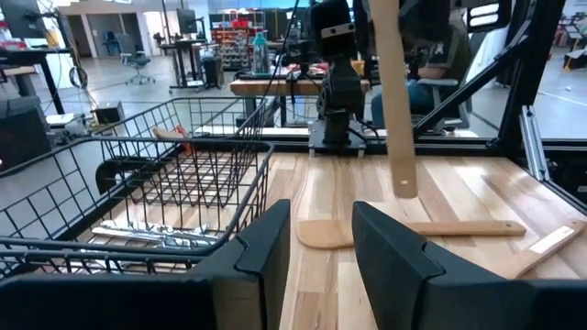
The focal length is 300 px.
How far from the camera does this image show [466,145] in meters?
0.650

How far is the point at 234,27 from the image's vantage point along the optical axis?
4407 millimetres

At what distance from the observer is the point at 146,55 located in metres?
4.585

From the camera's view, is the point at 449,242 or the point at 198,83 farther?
the point at 198,83

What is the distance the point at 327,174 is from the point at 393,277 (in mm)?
513

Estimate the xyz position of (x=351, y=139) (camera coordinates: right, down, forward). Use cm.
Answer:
(12.8, -6.3, 67.9)

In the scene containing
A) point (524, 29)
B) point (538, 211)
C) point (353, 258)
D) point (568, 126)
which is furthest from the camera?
point (568, 126)

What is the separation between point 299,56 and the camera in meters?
1.694

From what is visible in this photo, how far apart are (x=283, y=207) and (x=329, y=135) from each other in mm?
581

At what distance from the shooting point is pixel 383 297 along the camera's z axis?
77 mm

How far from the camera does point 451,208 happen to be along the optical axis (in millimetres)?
461

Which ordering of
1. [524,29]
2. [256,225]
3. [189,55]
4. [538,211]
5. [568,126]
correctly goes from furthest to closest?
[189,55]
[568,126]
[524,29]
[538,211]
[256,225]

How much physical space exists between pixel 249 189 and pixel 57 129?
395.6 cm

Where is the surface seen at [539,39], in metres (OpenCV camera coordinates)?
(0.449, -0.235, 0.540)

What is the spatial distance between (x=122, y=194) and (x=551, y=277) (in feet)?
2.041

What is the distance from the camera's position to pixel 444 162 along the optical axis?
61.7 centimetres

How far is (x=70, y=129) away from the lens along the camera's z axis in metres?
3.297

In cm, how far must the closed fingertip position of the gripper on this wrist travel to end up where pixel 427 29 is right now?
24.0

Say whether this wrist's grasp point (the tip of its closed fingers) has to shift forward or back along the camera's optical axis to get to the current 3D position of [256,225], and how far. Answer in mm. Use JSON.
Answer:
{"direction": "back", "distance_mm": 26}

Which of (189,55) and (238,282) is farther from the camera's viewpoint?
(189,55)

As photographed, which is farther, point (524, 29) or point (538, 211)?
point (524, 29)

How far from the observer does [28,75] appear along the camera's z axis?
3.190m

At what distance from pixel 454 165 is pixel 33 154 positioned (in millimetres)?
3537

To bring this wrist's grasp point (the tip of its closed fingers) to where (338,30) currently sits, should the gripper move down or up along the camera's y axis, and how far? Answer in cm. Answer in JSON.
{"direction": "up", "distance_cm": 17.4}

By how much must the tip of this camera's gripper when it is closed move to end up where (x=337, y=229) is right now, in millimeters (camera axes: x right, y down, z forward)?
(48, 69, 309)

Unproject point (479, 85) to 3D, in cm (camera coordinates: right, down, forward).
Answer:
(36.4, -16.2, 58.4)

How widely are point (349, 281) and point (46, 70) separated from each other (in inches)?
168.67
